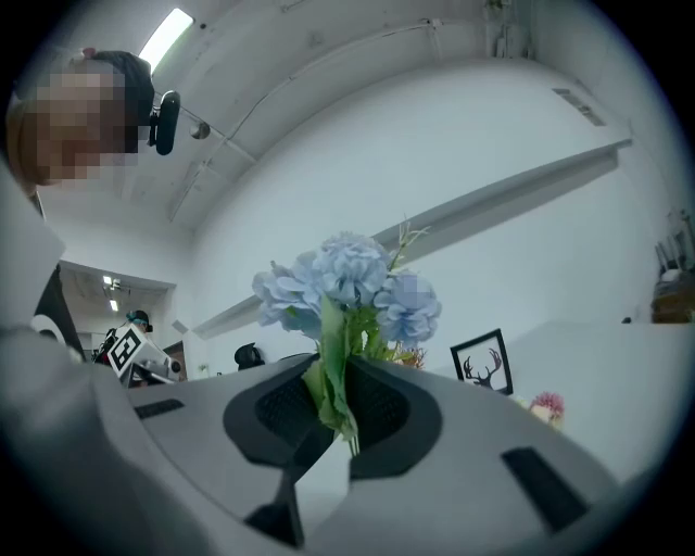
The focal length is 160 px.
Seen from the camera, point 293,156 lies at a depth of 48.5 inches.
In the comparison between point 319,152 and point 290,383, the closer to the camera is point 290,383.
Comparing point 267,383 with point 213,269, the object at greater depth is point 213,269.
Point 418,199 sits 28.4 inches from the camera.
